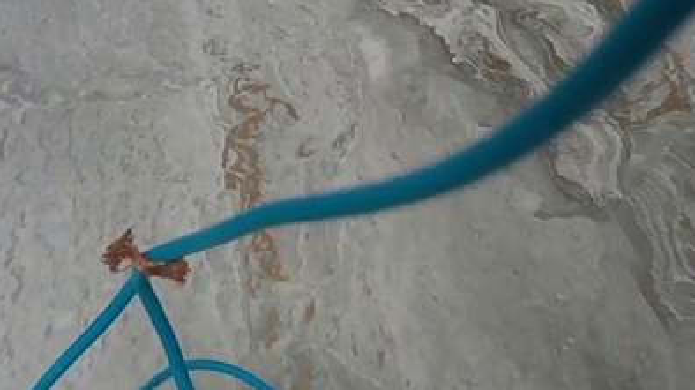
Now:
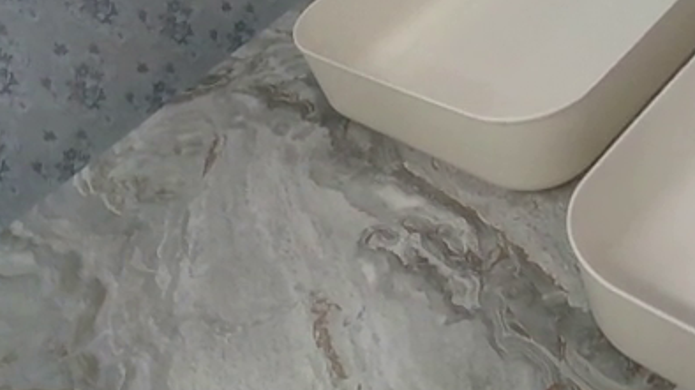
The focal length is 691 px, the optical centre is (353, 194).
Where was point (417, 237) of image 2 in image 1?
[489, 15]
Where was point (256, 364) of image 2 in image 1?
[73, 188]
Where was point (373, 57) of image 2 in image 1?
out of view
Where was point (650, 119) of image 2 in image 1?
out of view
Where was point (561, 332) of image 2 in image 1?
out of view
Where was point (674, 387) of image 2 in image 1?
out of view
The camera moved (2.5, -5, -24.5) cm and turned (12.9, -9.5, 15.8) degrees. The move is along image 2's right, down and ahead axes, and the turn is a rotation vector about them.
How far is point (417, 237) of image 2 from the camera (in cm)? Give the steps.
Same point in image 1: (489, 15)
Lens distortion: small
Without the rotation = (489, 15) rotated by (-12.9, 9.5, -15.8) degrees = (570, 123)
Parallax in x = 570 − 417 = 153 px
Pixels from centre = 570 − 353 = 217 px
Depth = (focal length × move right − pixels from centre × move ahead) / parallax = (691 × 2.5 − 217 × (-24.5)) / 153 = (1727.5 − (-5316.5)) / 153 = 7044 / 153 = 46.0 cm
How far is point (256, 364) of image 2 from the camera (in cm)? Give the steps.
Same point in image 1: (73, 188)
Lens distortion: small
Without the rotation = (73, 188) rotated by (-12.9, 9.5, -15.8) degrees = (221, 401)
Parallax in y = 401 − 364 = 37 px
Pixels from centre = 401 − 194 = 207 px
Depth = (focal length × move down − pixels from centre × move ahead) / parallax = (691 × (-5) − 207 × (-24.5)) / 37 = (-3455 − (-5071.5)) / 37 = 1616.5 / 37 = 43.7 cm
